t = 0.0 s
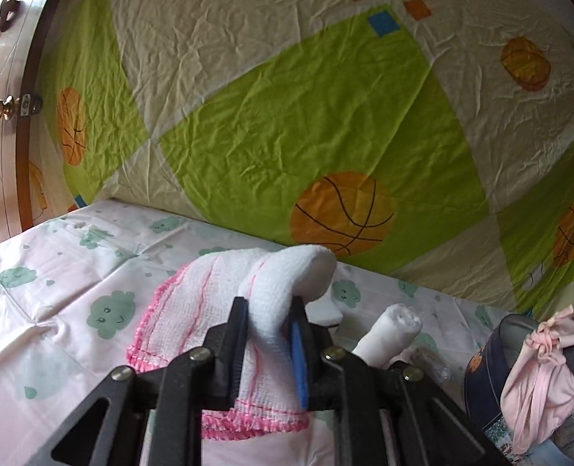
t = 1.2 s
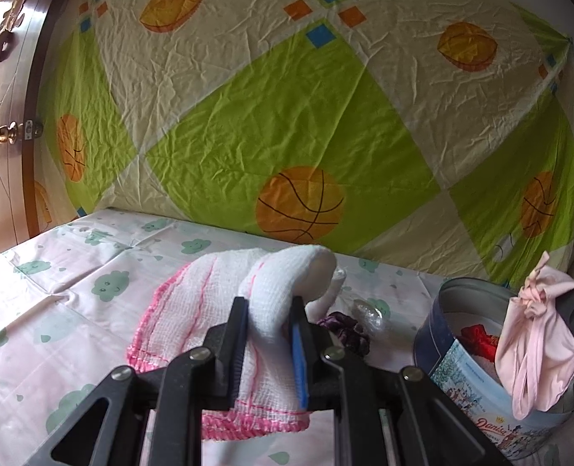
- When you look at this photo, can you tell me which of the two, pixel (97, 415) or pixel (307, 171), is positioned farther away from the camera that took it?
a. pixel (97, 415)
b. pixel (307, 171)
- b
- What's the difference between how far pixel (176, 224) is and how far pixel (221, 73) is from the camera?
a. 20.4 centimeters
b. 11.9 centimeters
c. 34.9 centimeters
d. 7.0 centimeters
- b
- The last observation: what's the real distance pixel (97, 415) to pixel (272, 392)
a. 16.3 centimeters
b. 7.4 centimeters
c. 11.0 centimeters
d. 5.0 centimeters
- b
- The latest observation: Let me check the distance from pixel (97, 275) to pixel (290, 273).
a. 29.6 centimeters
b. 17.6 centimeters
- a
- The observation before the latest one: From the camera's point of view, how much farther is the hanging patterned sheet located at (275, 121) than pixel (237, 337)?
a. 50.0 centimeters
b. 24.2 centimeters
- b
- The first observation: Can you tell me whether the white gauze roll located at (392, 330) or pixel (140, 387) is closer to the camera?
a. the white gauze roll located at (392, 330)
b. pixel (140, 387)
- b
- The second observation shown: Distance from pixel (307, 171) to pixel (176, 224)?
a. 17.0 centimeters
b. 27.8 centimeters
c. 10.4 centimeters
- b
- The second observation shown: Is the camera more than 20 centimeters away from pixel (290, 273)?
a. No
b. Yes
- a
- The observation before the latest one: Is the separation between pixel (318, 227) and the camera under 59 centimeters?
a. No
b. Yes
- b
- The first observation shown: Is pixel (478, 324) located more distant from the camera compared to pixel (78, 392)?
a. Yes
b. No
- a
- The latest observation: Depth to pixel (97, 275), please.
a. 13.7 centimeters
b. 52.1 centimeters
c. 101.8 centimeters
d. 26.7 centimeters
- d
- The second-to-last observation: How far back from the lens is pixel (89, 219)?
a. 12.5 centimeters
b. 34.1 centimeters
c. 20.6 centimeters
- b
